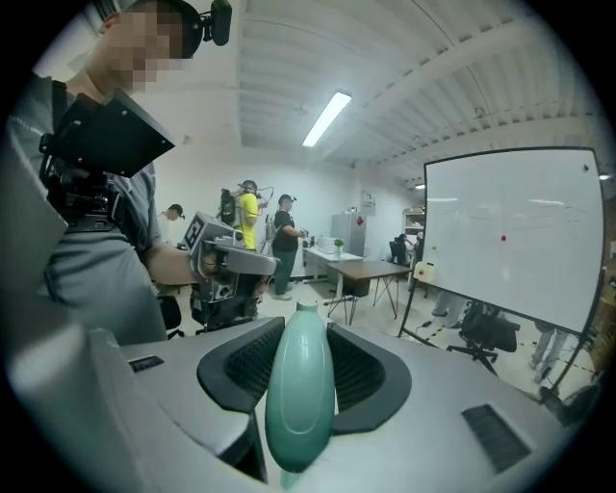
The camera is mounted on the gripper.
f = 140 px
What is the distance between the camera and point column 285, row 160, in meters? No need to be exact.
I'd estimate 3.58 meters.
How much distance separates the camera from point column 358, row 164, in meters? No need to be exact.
4.21 meters, roughly.
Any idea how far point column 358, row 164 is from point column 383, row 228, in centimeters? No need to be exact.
approx 238 centimeters
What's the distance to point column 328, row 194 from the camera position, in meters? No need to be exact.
Depth: 4.08 meters.
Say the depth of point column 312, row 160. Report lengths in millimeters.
Depth: 3832 millimeters.
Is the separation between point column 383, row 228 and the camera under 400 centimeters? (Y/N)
N
